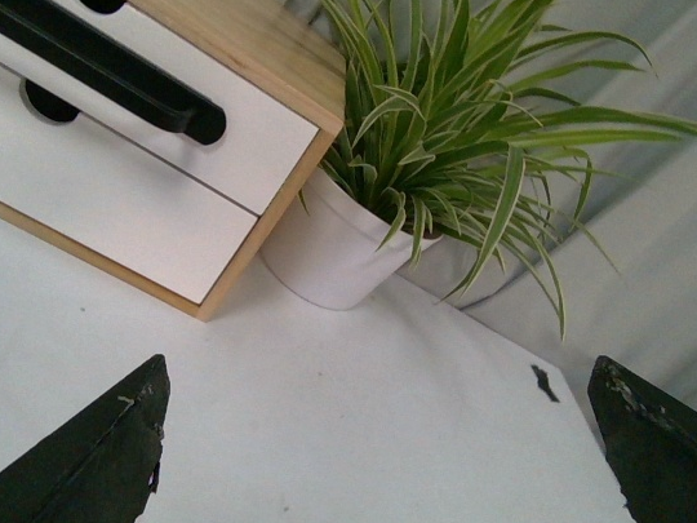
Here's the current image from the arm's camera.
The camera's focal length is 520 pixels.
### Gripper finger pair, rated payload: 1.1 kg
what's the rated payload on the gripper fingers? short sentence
The gripper fingers are rated for 1.1 kg.

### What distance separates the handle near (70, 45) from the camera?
I'd estimate 28.5 centimeters.

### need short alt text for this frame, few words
Potted plant beside small drawer unit

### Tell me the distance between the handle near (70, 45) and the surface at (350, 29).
Approximately 22.1 centimeters.

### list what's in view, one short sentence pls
A wood and white drawer unit, a leafy green plant in a white pot, a white tabletop, a pale curtain-like backdrop and two dark gripper fingers.

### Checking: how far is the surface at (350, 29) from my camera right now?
Around 42.0 centimeters.

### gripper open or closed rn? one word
Open

